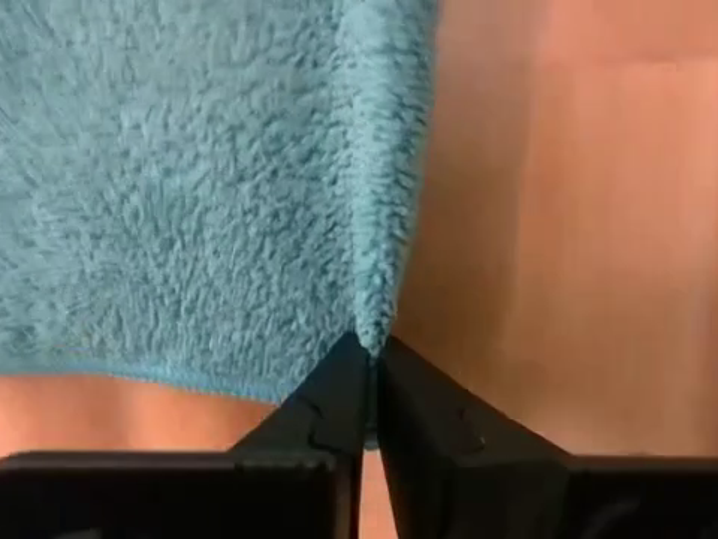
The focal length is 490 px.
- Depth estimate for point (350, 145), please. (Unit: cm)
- Roughly 10 centimetres.
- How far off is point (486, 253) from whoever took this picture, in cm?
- Roughly 11 centimetres.
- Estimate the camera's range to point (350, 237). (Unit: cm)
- Roughly 11 centimetres.
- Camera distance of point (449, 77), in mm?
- Roughly 104 millimetres.
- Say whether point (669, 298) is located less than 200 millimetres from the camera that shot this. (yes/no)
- Yes.
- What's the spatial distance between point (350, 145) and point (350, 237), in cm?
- Roughly 2 centimetres.
